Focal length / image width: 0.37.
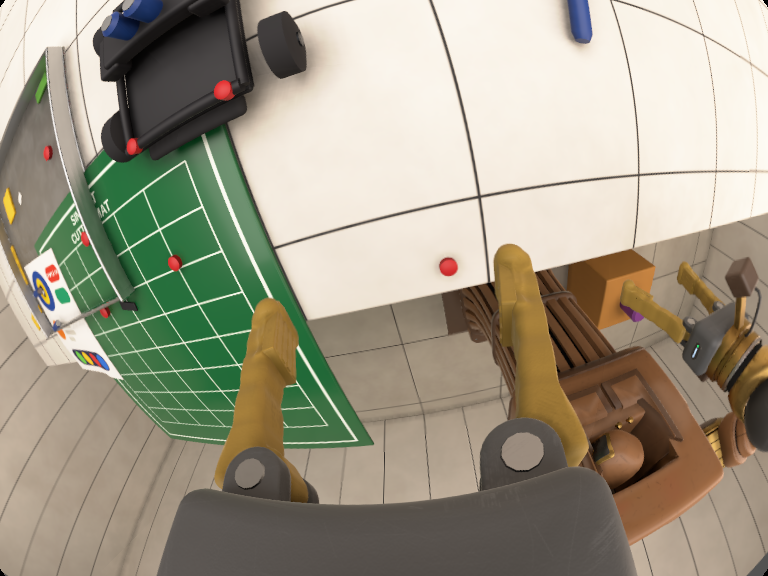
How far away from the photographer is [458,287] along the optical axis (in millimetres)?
355

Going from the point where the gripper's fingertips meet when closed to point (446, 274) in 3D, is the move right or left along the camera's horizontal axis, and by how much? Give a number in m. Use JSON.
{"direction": "right", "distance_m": 0.072}

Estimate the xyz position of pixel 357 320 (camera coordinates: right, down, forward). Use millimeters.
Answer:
(-122, 149, 1307)

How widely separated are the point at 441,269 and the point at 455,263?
1.8 centimetres

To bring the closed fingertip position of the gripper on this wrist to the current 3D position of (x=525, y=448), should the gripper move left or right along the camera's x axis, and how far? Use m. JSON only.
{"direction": "right", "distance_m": 0.027}

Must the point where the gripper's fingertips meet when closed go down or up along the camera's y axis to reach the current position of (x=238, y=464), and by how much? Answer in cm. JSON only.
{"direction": "down", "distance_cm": 4.3}

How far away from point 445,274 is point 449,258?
2.0cm

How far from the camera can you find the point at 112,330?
41.4cm

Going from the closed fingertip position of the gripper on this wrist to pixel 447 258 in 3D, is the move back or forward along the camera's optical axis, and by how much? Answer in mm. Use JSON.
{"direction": "forward", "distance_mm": 196}

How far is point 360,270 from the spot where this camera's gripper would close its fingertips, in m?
0.214

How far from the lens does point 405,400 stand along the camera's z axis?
160.7 cm

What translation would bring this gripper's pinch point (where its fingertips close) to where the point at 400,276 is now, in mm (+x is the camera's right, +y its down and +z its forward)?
(18, -18, 213)

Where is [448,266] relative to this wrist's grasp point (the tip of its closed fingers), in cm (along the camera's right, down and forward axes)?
(7.3, -2.9, 19.3)

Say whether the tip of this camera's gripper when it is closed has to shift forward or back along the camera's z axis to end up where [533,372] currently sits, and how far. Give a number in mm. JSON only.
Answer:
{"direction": "back", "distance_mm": 70}

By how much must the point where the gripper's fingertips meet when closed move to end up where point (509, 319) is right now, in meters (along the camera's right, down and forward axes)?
(0.042, 0.007, -0.041)

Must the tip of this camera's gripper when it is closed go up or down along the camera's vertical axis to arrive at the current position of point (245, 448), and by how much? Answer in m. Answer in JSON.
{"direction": "down", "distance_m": 0.042}

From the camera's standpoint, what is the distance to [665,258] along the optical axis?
1.083 m

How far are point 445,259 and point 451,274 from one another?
0.020 m

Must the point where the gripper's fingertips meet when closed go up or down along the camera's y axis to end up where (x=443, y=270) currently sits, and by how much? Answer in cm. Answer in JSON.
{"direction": "up", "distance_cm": 2.4}

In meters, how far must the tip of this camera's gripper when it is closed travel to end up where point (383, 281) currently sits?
0.218
